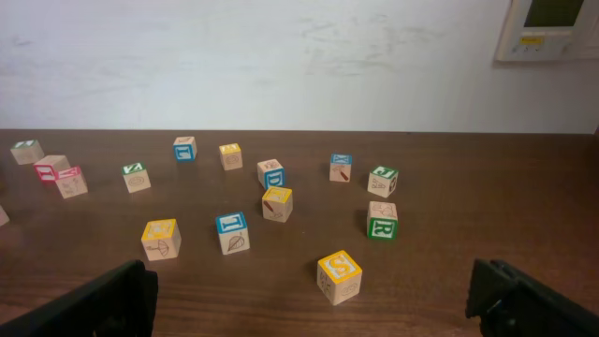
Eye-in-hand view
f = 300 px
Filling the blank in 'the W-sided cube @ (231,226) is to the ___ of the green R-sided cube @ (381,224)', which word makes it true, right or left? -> left
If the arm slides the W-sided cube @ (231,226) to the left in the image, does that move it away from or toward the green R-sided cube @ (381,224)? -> away from
